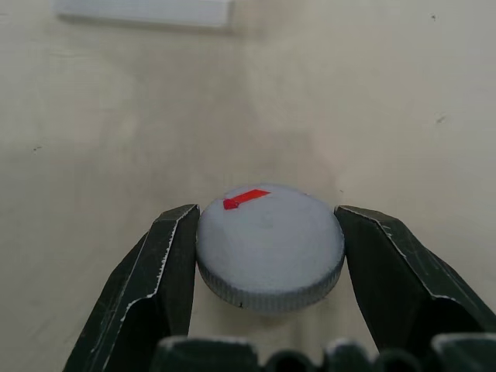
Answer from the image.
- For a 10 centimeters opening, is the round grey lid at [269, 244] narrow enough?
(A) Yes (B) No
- A
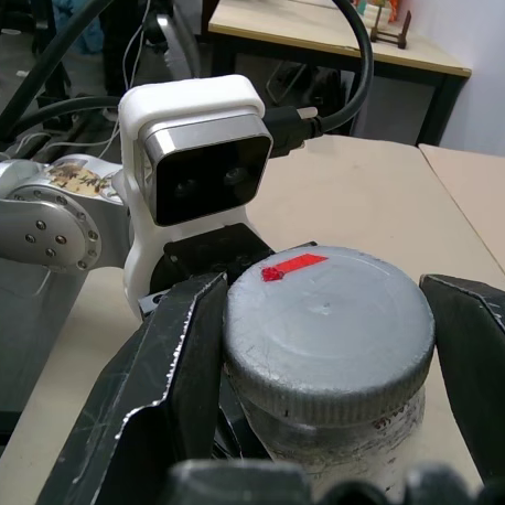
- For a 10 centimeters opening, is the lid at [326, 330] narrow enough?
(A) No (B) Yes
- B
